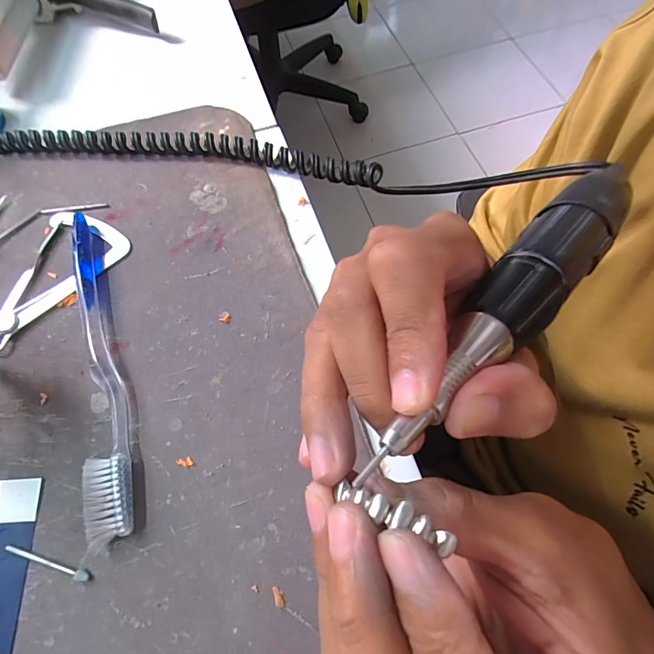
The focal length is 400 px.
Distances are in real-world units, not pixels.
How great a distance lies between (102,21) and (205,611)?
1.484 feet

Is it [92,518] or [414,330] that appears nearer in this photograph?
[414,330]

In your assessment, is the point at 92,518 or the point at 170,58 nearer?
the point at 92,518

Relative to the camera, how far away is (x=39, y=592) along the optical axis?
16.4 centimetres

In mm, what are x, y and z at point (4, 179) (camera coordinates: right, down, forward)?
(-227, -103, 274)

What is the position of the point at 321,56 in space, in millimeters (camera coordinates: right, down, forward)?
(-26, -969, 1488)

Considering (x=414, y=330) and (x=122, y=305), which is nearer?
(x=414, y=330)

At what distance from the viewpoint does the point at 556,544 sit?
0.388 feet

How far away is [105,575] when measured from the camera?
167 millimetres

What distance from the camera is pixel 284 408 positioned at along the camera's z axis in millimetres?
201

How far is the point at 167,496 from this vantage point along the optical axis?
18.2 centimetres

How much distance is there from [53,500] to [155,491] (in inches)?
1.93

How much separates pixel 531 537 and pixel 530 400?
0.040m

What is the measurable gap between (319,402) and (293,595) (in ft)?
0.342

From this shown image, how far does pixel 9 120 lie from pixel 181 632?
37.8 centimetres

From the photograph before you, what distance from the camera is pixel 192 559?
17.1cm

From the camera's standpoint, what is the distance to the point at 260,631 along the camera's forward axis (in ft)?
0.521

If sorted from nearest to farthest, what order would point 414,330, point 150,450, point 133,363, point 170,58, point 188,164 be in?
point 414,330 < point 150,450 < point 133,363 < point 188,164 < point 170,58

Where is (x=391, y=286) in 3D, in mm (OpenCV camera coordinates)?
(18, -11, 114)

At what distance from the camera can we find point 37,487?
0.183 meters

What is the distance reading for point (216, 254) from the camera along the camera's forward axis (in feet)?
0.797

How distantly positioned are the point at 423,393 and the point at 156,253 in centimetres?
20.0

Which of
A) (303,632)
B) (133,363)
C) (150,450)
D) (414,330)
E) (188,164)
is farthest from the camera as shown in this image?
(188,164)
